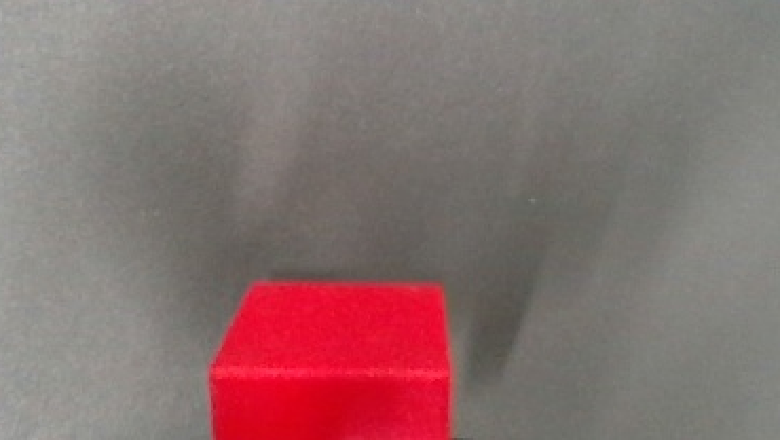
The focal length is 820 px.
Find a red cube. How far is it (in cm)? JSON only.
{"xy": [330, 426], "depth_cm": 12.3}
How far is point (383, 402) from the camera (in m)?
0.122
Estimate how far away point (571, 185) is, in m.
0.176
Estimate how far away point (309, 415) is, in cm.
12.2
